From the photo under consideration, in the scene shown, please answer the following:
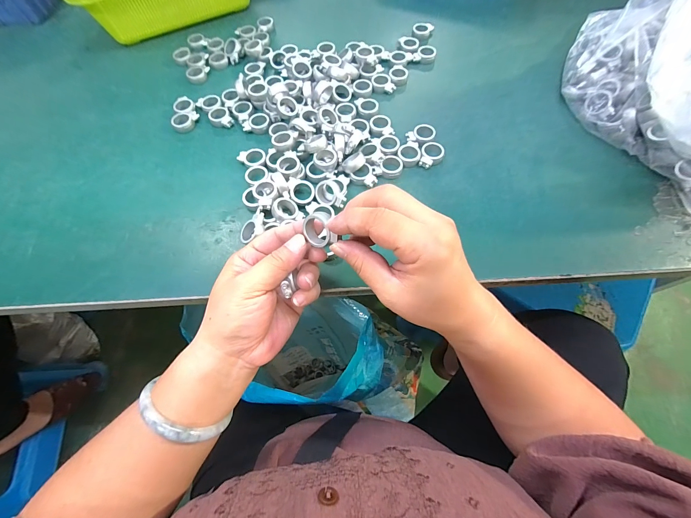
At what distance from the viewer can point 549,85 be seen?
1.233 feet

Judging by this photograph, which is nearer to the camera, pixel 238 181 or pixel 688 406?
pixel 238 181

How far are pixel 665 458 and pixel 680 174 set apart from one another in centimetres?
27.5

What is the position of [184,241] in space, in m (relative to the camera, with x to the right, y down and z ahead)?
(-0.165, -0.018, 0.299)

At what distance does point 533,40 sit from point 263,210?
46.1 cm

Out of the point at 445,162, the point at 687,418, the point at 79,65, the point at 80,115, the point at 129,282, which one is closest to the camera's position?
the point at 129,282

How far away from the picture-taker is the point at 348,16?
478mm

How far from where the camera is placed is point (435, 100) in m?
0.375

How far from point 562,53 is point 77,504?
2.237 feet

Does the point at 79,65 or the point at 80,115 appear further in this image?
the point at 79,65

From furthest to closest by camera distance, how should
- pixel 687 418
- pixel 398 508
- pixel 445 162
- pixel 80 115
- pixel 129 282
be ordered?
pixel 687 418
pixel 80 115
pixel 445 162
pixel 129 282
pixel 398 508

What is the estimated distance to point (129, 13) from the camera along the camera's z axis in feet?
1.364

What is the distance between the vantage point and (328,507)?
17.9 cm

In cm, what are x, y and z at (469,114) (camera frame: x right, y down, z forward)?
(15.4, -18.0, 36.1)

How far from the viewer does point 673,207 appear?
0.292 meters

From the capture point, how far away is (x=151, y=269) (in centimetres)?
28.6

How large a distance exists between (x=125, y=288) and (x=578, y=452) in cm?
40.1

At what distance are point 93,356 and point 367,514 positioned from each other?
45.36 inches

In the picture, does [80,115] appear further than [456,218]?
Yes

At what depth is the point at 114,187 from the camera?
332 millimetres

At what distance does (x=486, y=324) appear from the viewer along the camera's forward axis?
0.648 ft

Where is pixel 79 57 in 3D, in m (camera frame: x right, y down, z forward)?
(-0.403, -0.305, 0.440)

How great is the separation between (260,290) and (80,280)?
212 mm
